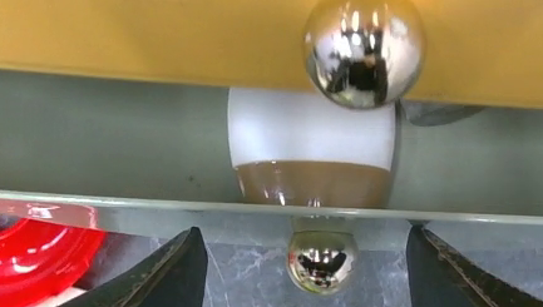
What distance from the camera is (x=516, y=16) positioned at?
10.3cm

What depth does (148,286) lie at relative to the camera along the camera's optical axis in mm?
101

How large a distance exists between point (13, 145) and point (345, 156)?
0.09 metres

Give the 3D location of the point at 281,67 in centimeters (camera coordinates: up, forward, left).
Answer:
(2.0, 12.5, -0.3)

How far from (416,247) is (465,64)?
0.04 m

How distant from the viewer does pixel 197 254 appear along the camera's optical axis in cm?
13.5

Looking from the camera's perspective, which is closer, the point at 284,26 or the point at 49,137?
the point at 284,26

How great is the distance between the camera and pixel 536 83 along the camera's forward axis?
0.12 meters

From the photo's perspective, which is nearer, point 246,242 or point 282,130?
point 282,130

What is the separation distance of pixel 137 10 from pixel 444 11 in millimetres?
61

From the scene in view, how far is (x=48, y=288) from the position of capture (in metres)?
0.21

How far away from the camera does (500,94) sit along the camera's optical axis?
130 millimetres

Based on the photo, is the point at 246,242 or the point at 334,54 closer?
the point at 334,54

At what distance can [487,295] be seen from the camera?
92 millimetres

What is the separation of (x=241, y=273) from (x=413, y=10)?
0.488ft

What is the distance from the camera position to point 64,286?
0.21 meters

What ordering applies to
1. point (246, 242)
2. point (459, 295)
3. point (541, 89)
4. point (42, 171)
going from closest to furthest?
point (459, 295)
point (541, 89)
point (42, 171)
point (246, 242)

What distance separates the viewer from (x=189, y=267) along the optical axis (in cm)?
12.9

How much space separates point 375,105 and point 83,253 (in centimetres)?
15.2

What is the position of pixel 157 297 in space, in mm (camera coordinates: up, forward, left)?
(-27, 101, 21)

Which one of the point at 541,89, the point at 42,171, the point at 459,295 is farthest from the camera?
the point at 42,171

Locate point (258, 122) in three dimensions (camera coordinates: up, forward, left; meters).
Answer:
(0.008, 0.144, 0.003)

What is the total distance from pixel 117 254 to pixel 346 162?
122mm
